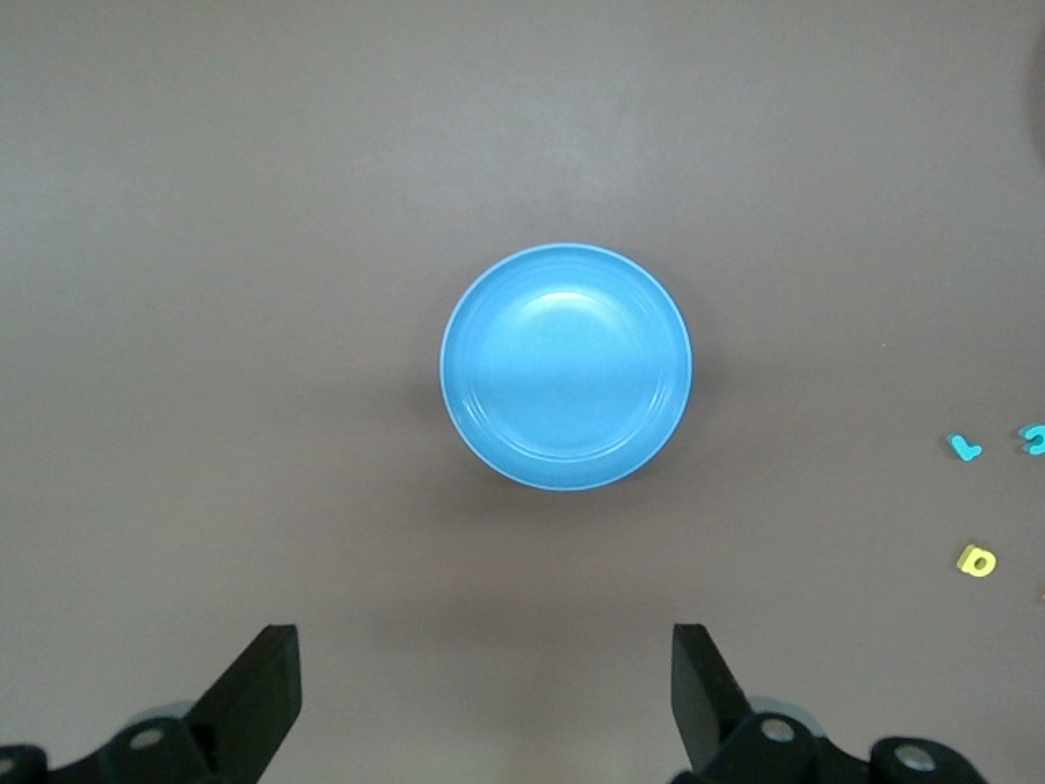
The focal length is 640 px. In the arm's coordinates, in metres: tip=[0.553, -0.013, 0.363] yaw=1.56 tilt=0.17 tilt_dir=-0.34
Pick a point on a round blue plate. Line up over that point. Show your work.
Round blue plate: at (567, 360)
Spot straight below the gripper: (539, 363)
Offset right in the picture ≈ 0.023 m
Offset up in the picture ≈ 0.002 m
Picture right, in the arm's axes = (cos(yaw), sin(yaw)) = (cos(1.56), sin(1.56)) = (0.011, 1.000)
Picture up, in the arm's axes = (-sin(yaw), cos(yaw)) = (-1.000, 0.011)
Move = offset right * picture right + offset up * picture up = 0.023 * (0.011, 1.000) + 0.002 * (-1.000, 0.011) = (-0.002, 0.023) m
New position = tip + move = (0.553, -0.013) + (-0.002, 0.023) = (0.551, 0.010) m
Distance to move = sqrt((-0.002)^2 + 0.023^2) = 0.023 m
Lined up to begin with (within 0.02 m)? 0.023 >= 0.02, so no
